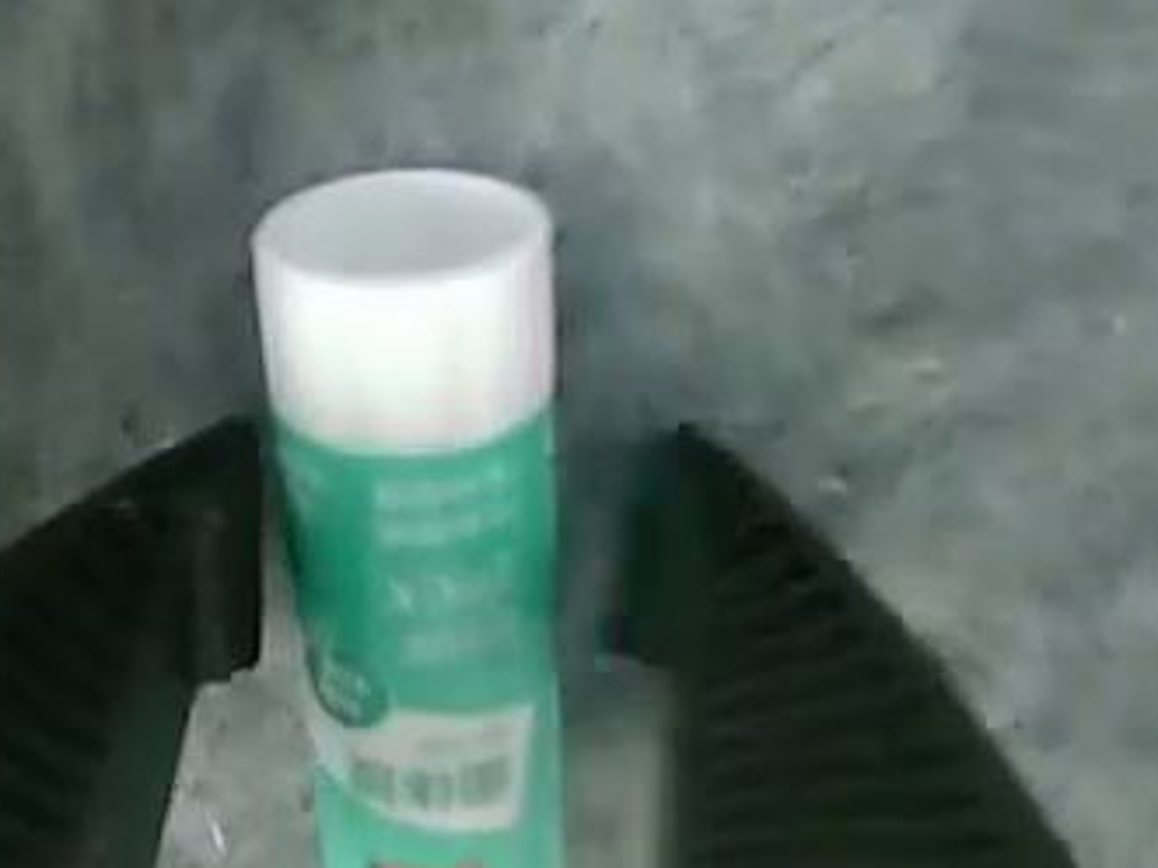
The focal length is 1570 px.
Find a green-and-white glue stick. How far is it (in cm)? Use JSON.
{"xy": [411, 302], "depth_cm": 10.9}
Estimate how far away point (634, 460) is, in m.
0.141
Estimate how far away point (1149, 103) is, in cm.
13.2
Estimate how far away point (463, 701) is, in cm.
12.1
